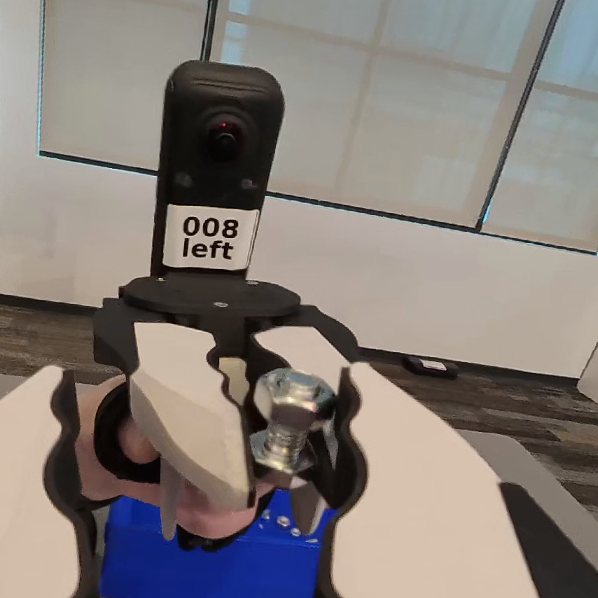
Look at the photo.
Measured in 3D, the distance from the bolt at (293, 395) to the blue bin at (209, 584) is 0.31 metres.
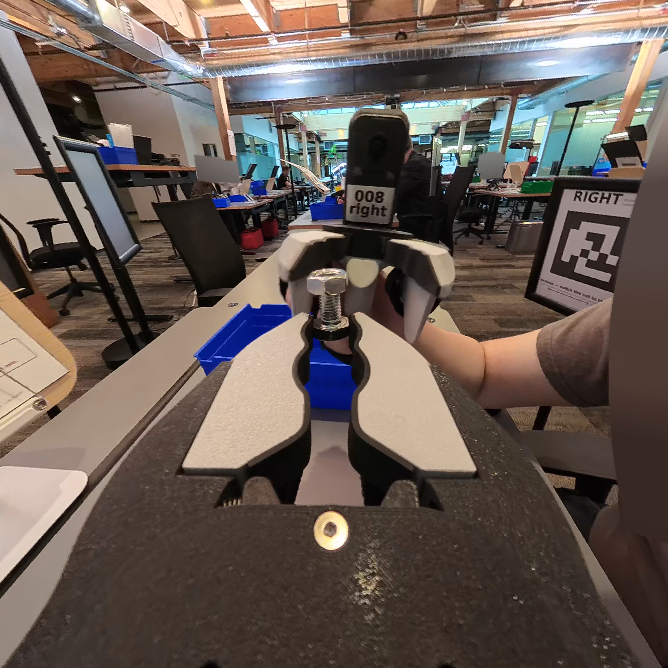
Measured in 3D, the distance from the bolt at (328, 307) to the grey table at (119, 405) is 0.55 metres.
